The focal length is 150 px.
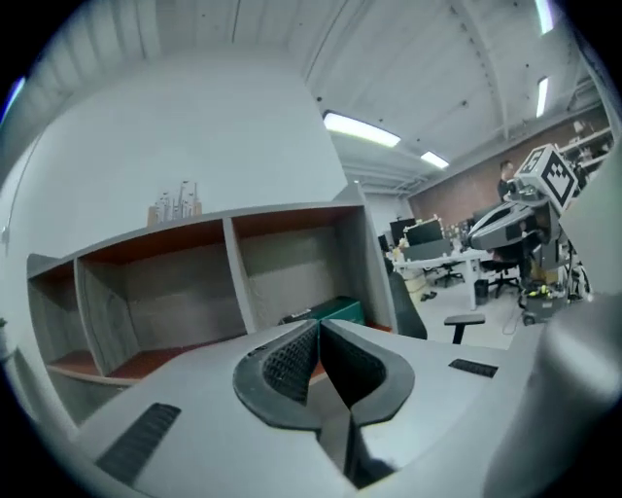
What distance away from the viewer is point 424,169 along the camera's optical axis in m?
3.218

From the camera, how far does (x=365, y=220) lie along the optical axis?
291mm

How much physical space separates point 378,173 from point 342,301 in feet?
11.684

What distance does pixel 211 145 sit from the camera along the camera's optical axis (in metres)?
0.310

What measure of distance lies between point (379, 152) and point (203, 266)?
320.5 cm

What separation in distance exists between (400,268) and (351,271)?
8.761 feet

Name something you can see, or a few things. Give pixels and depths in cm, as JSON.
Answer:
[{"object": "pack", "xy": [337, 312], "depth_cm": 28.2}]

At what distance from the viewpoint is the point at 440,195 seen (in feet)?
11.717

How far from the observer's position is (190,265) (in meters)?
0.257

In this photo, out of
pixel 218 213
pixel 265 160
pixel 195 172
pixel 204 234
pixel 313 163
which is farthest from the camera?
pixel 313 163

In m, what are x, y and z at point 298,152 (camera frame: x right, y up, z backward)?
(-0.046, 0.303, -0.412)

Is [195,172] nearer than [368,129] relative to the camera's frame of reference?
Yes

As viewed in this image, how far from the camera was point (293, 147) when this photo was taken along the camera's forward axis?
409 millimetres

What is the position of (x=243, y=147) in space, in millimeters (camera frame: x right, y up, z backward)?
(-199, 288, -345)

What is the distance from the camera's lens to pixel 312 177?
0.415 metres

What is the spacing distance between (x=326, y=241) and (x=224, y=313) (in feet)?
0.974

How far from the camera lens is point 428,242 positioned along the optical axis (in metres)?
1.879

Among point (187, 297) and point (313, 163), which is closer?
point (187, 297)
